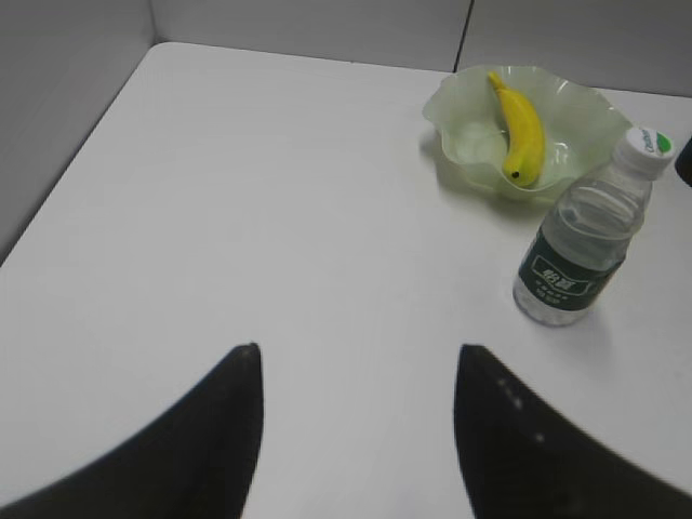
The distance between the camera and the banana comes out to 481 millimeters.
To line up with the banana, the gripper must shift right.
